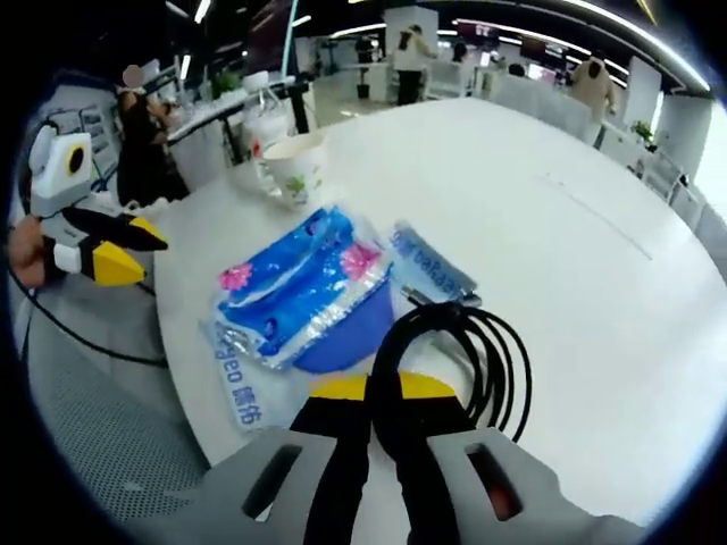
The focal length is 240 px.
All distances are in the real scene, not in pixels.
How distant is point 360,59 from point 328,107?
115.0cm

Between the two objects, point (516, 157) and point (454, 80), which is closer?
point (516, 157)

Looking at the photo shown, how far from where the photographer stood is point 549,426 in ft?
0.371

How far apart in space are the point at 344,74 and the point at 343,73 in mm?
37

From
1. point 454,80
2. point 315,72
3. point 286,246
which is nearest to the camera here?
point 286,246

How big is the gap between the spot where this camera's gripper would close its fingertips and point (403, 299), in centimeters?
6.7

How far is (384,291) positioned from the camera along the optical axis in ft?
0.625

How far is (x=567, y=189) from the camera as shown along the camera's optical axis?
315 millimetres

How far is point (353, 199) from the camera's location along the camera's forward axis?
0.294 m

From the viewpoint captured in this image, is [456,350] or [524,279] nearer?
[456,350]

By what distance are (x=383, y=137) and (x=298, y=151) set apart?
0.235 m

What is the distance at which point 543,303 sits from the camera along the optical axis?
0.597 ft

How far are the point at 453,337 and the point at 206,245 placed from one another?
0.305m

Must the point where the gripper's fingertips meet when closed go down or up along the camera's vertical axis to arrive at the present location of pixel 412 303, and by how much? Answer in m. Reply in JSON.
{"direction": "up", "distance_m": 0.026}

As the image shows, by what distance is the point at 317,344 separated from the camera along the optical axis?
163mm

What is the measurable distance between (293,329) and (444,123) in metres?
0.578

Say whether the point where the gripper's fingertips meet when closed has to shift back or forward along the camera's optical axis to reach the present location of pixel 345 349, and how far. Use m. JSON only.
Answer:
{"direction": "forward", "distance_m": 0.035}

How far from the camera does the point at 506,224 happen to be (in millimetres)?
253

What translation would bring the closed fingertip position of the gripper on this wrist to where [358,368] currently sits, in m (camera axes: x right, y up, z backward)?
(-0.023, -0.015, -0.028)

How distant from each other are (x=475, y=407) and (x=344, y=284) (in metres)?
0.132

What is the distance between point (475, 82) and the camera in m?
2.231

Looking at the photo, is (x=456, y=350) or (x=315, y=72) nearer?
(x=456, y=350)

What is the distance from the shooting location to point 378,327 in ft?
0.565

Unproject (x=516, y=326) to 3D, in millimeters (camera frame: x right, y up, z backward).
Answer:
(117, -50, -172)

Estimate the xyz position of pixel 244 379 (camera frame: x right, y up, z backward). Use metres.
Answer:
(-0.093, -0.081, -0.140)

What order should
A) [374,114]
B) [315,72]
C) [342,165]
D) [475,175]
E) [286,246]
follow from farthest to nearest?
[315,72], [374,114], [342,165], [475,175], [286,246]

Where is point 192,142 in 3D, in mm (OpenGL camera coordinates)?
(-1118, 758, -1013)
